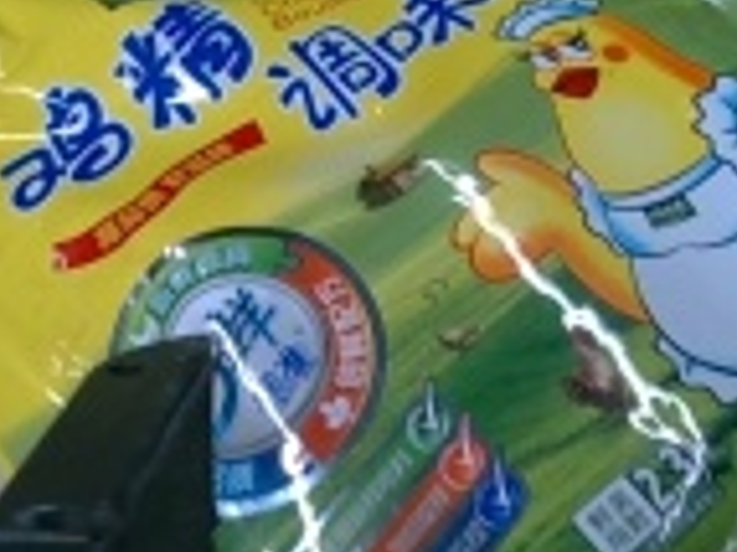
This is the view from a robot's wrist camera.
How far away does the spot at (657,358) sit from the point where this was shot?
around 15.3 centimetres

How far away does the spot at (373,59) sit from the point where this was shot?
around 18.7 centimetres

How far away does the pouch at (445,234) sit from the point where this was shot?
around 16.4 centimetres

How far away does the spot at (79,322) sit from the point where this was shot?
around 16.9 centimetres

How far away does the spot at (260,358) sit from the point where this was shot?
around 15.8 centimetres

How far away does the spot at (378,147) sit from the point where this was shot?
around 17.4 centimetres

